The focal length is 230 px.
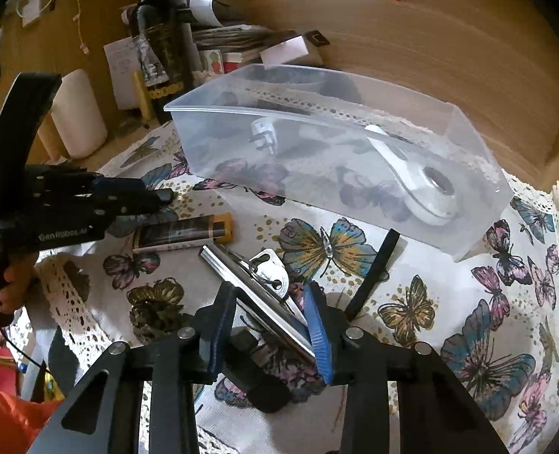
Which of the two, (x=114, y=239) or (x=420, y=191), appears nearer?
(x=420, y=191)

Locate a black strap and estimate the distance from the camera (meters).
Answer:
(372,273), 0.139 meters

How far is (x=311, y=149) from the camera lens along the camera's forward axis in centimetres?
13.9

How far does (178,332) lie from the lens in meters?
0.073

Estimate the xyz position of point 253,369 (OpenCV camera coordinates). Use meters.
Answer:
(-0.012, 0.070, 0.099)

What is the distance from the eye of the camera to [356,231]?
0.164m

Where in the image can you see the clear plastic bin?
(474,194)

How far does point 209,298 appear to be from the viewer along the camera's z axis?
0.439ft

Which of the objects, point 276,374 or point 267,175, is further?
point 267,175

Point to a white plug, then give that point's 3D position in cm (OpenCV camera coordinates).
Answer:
(263, 134), at (-1.0, -6.1, 14.4)

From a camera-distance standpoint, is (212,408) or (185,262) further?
(185,262)

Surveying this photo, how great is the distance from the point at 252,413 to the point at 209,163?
0.606 feet

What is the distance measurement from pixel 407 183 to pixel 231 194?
0.442 feet

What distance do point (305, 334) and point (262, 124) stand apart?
0.126 metres

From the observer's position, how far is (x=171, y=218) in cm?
17.5

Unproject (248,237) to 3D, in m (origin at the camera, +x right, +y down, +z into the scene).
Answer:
(-0.022, 0.007, 0.162)

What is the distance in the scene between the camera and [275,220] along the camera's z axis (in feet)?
0.562

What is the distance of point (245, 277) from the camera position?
0.446 ft

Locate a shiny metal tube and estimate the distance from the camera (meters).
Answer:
(252, 296), 0.126 meters

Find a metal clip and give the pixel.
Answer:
[271, 269]

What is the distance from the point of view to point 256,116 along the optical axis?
0.442 ft

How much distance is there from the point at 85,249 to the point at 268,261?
165mm
